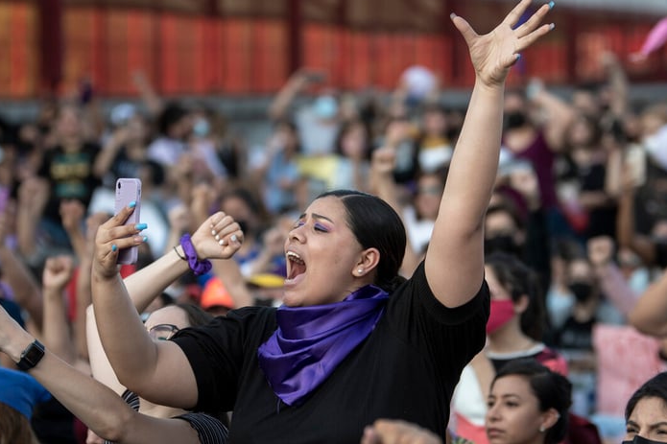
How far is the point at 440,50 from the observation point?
183 ft

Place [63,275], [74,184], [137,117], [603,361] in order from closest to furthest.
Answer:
[63,275], [603,361], [74,184], [137,117]

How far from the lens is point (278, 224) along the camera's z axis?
54.2 ft

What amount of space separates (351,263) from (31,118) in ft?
90.0

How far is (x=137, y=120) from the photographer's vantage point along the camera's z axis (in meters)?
25.6

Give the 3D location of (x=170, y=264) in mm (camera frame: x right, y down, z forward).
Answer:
(-435, 113, 7394)

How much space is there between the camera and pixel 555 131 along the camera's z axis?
2463cm

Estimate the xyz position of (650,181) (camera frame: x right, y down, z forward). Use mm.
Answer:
(2575, -328, 22574)

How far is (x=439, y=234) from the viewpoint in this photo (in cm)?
583

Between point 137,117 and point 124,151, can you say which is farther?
point 137,117

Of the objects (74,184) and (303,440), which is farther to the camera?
(74,184)

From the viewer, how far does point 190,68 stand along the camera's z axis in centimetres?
4137

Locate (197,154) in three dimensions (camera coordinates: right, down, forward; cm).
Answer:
(-110, -54, 2234)

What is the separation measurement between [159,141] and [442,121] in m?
2.75

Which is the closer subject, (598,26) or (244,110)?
(244,110)

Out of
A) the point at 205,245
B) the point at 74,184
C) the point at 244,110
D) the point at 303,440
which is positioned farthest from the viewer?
the point at 244,110

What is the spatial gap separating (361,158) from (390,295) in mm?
15281

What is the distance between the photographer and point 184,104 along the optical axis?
121ft

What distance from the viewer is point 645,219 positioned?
20.7 m

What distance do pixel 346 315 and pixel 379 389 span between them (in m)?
0.26

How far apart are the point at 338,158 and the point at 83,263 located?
10.9 metres

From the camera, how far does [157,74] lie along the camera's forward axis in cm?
3978

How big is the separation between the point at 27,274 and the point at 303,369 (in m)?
6.38
